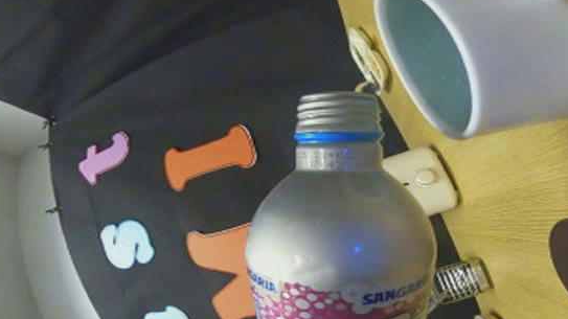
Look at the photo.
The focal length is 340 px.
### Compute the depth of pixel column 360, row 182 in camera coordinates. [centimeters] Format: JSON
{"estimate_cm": 9.8}

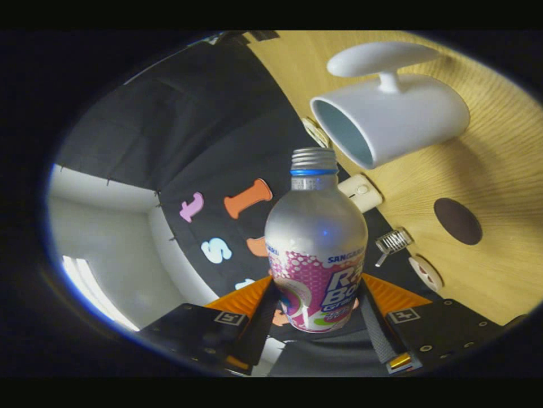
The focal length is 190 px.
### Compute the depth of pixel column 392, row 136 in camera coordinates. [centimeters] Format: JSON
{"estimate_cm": 7.1}

